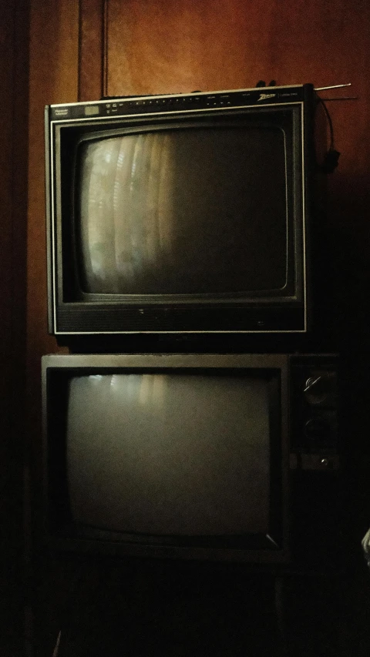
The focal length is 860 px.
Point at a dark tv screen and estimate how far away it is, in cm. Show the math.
Location: (184, 211)
Edge pixels: (76, 220), (286, 203)
Span in pixels = √((286 - 76)² + (220 - 203)²) = 211 px
True span ≈ 37.9 cm
Depth = focal length · true span / span in pixels = 860 · 37.9 / 211 = 154.5 cm
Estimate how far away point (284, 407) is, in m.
1.44
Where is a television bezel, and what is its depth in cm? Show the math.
Location: (163, 304)
Edge pixels: (71, 336), (304, 85)
Span in pixels = √((304 - 71)² + (336 - 85)²) = 342 px
True span ≈ 61.1 cm
Depth = focal length · true span / span in pixels = 860 · 61.1 / 342 = 153.6 cm
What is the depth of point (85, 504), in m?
1.56
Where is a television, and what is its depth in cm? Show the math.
Location: (190, 455)
Edge pixels: (45, 453), (338, 457)
Span in pixels = √((338 - 45)² + (457 - 453)²) = 293 px
True span ≈ 51.1 cm
Depth = focal length · true span / span in pixels = 860 · 51.1 / 293 = 150.0 cm
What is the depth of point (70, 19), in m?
1.99
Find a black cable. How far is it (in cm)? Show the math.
Location: (332, 150)
Edge pixels: (321, 98), (331, 172)
Span in pixels = √((331 - 321)² + (172 - 98)²) = 75 px
True span ≈ 14.6 cm
Depth = focal length · true span / span in pixels = 860 · 14.6 / 75 = 167.4 cm
